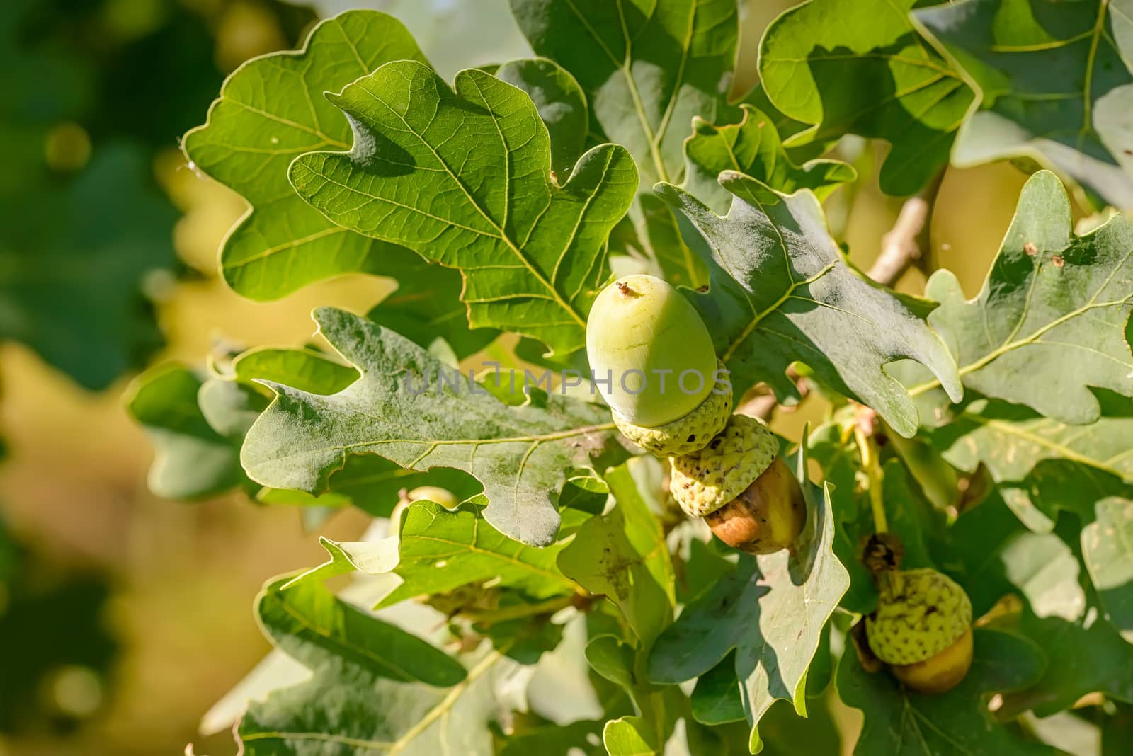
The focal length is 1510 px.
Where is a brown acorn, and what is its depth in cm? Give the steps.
Position in the image: (741, 488)
Edge pixels: (704, 447), (792, 542)
Apparent size = √((792 − 704)² + (542 − 447)²) = 129 px
Real size ≈ 2.0 cm
Distance = focal length × real size / apparent size = 1510 × 2.0 / 129 = 23.4 cm
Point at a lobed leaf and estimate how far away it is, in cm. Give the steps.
Position in the image: (428, 430)
Edge pixels: (272, 403), (622, 454)
Apparent size = √((622 − 272)² + (454 − 403)²) = 354 px
Real size ≈ 5.4 cm
Distance = focal length × real size / apparent size = 1510 × 5.4 / 354 = 23.0 cm
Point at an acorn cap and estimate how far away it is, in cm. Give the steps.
Position in the image: (682, 427)
Edge pixels: (632, 440), (731, 411)
Apparent size = √((731 − 632)² + (440 − 411)²) = 103 px
Real size ≈ 1.6 cm
Distance = focal length × real size / apparent size = 1510 × 1.6 / 103 = 23.5 cm
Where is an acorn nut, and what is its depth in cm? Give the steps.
Position in the image: (656, 367)
Edge pixels: (615, 281), (695, 448)
Apparent size = √((695 − 615)² + (448 − 281)²) = 185 px
Real size ≈ 2.6 cm
Distance = focal length × real size / apparent size = 1510 × 2.6 / 185 = 21.2 cm
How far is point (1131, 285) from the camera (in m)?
0.216
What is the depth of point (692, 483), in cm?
23.2
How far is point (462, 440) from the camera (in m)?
0.232
